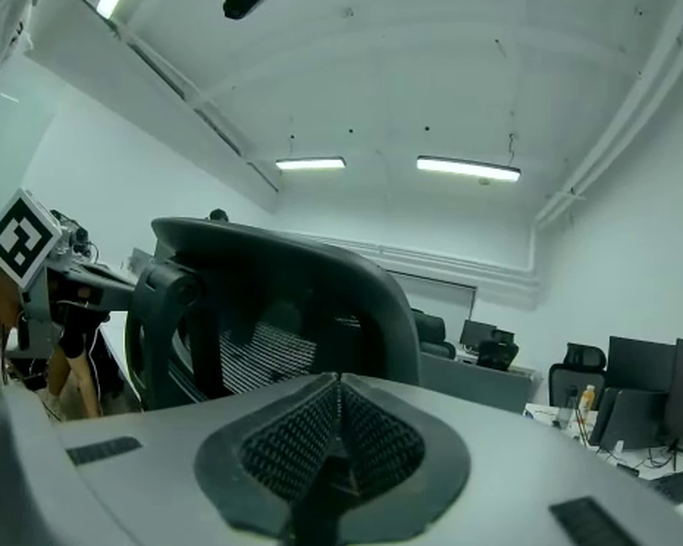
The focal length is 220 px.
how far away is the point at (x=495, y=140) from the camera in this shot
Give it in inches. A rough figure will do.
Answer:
Roughly 90 inches.
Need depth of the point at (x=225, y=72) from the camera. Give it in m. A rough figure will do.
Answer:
Roughly 2.18 meters.
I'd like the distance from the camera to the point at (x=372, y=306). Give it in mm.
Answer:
Roughly 134 millimeters.
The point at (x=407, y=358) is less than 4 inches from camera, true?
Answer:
No.
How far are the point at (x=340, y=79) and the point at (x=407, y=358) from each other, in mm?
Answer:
Roughly 3099 millimeters.
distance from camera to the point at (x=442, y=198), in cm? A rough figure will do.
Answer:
Roughly 364 centimeters.
